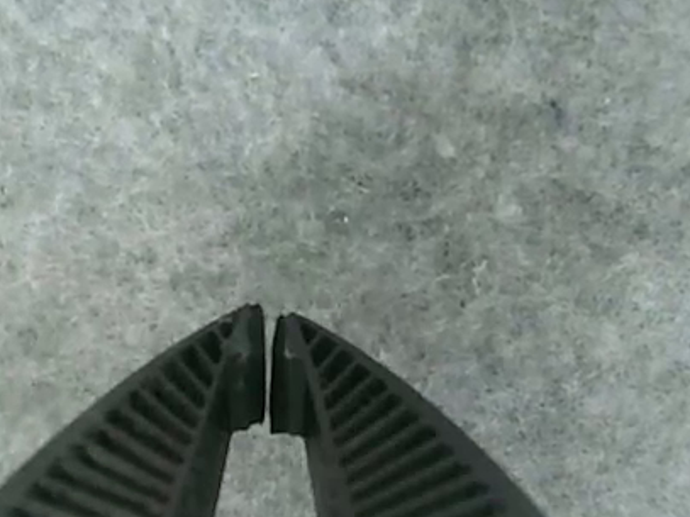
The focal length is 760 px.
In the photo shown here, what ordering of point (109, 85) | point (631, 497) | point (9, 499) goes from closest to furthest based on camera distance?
point (9, 499) → point (109, 85) → point (631, 497)

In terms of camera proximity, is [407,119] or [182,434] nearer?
[182,434]

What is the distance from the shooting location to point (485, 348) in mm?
155

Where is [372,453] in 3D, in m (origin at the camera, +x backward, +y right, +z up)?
(-0.097, 0.003, -0.024)

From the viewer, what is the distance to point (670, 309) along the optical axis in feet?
0.520

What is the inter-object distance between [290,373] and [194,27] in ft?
0.226

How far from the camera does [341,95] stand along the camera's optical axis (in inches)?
5.76

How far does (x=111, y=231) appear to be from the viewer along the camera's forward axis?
144 millimetres

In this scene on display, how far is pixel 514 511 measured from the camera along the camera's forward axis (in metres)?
0.087

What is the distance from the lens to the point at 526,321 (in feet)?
0.510

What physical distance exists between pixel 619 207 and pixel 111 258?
10.1cm

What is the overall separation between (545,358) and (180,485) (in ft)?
0.294

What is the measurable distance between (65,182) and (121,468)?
0.070 meters

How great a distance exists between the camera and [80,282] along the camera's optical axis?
0.145 m

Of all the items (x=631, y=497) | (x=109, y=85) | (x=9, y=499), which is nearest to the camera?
(x=9, y=499)

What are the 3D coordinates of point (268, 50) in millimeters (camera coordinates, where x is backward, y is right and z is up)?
(-144, -15, 40)

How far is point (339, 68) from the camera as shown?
146mm

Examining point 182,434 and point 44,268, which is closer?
point 182,434

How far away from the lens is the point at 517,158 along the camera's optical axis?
0.497 feet

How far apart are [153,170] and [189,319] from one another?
0.096 feet

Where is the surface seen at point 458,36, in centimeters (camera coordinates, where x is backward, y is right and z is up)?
(-14.8, 2.2, 4.3)

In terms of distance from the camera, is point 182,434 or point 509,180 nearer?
point 182,434

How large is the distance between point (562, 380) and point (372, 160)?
0.059 m
